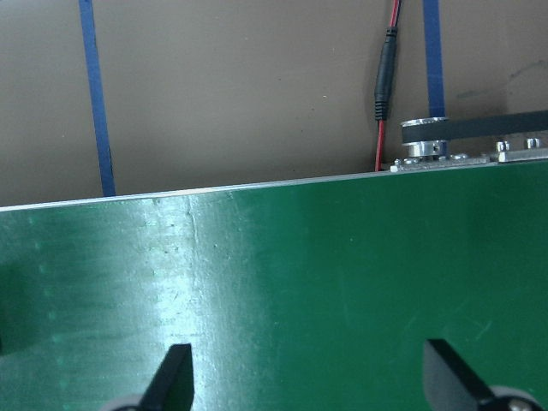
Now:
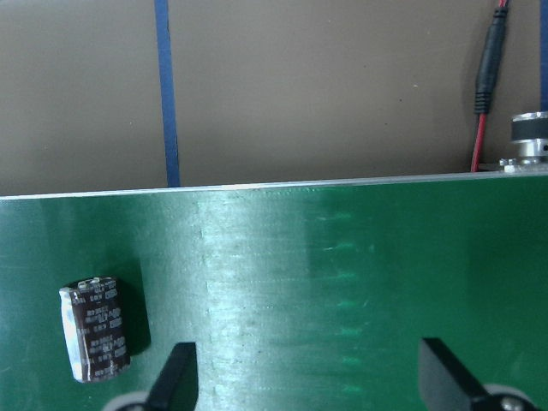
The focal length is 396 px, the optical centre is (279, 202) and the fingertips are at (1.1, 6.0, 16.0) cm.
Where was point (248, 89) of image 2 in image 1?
[176, 102]
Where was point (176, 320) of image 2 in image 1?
[132, 321]
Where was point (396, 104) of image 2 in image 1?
[310, 113]
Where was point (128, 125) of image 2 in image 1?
[61, 138]
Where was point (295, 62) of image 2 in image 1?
[218, 75]
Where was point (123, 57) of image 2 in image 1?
[53, 73]
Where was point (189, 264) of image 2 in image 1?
[137, 268]
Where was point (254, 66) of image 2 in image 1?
[180, 80]
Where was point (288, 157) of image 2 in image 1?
[216, 163]
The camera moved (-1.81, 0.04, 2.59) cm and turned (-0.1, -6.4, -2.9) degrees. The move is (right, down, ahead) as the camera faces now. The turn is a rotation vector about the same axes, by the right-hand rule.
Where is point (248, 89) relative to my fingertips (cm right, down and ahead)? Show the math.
Match in image 1: (176, 102)
Lens distortion: small
Without the rotation = (176, 102) rotated by (0.1, 6.4, 2.9) degrees = (227, 100)
Shift in x = 227 - 248 = -21 px
Pixels from centre = 227 - 279 = -52 px
Depth = (focal length * move right - pixels from centre * move ahead) / shift = (396 * (-1.81) - (-52) * 2.59) / (-21) = (-716.76 - (-134.68)) / (-21) = -582.08 / (-21) = 27.7 cm
Right of the camera = (x - centre x) * depth / focal length = (248 - 279) * 27.7 / 396 = -2.2 cm
Down from the camera = (y - centre y) * depth / focal length = (89 - 202) * 27.7 / 396 = -7.9 cm
Offset = (right, down, depth) - fingertips = (-2.2, -7.9, 27.7) - (1.1, 6.0, 16.0) = (-3.3, -13.9, 11.7) cm
Between the fingers? no
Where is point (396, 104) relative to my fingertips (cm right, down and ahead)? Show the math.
Match in image 1: (310, 113)
Lens distortion: small
Without the rotation = (310, 113) rotated by (0.1, 6.4, 2.9) degrees = (360, 114)
Shift in x = 360 - 396 = -36 px
Pixels from centre = 360 - 279 = 81 px
Depth = (focal length * move right - pixels from centre * move ahead) / shift = (396 * (-1.81) - 81 * 2.59) / (-36) = (-716.76 - 209.79) / (-36) = -926.55 / (-36) = 25.7 cm
Right of the camera = (x - centre x) * depth / focal length = (396 - 279) * 25.7 / 396 = 7.6 cm
Down from the camera = (y - centre y) * depth / focal length = (104 - 202) * 25.7 / 396 = -6.4 cm
Offset = (right, down, depth) - fingertips = (7.6, -6.4, 25.7) - (1.1, 6.0, 16.0) = (6.5, -12.4, 9.7) cm
Between the fingers? no
